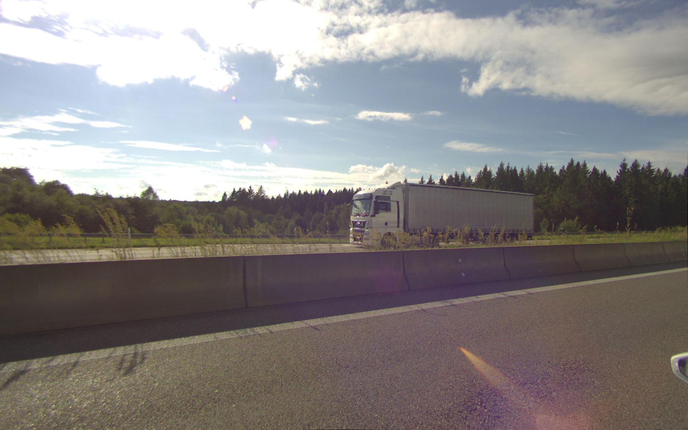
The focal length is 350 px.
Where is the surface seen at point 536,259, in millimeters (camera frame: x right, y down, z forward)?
(5574, 1188, 10377)

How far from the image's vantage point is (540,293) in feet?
23.4

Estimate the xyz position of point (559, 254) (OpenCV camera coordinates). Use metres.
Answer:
(6.73, 1.11, 11.14)

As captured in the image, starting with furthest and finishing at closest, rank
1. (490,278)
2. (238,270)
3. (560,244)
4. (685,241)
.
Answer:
(685,241) → (560,244) → (490,278) → (238,270)

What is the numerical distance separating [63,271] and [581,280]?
1048cm

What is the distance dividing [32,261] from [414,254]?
660 centimetres

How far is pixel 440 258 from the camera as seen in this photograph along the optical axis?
844 centimetres

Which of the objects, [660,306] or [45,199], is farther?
[45,199]

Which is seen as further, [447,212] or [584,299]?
[447,212]

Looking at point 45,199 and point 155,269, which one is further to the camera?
point 45,199

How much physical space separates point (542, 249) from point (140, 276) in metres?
10.5

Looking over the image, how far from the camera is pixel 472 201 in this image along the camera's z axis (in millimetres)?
25579

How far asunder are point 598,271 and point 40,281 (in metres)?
12.9

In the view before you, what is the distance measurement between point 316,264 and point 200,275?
2.08m

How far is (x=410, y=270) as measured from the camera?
7.92 m

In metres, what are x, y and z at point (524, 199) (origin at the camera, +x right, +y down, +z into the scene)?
(14.56, -1.47, 28.89)

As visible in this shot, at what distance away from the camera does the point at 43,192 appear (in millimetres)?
71552

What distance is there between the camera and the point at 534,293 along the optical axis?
7234mm

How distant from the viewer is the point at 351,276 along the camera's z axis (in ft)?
23.3

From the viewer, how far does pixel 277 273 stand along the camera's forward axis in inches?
250

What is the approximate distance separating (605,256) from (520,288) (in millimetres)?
7333

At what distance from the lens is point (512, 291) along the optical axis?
7366 millimetres

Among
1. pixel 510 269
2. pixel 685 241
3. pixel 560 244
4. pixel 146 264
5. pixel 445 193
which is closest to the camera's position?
pixel 146 264
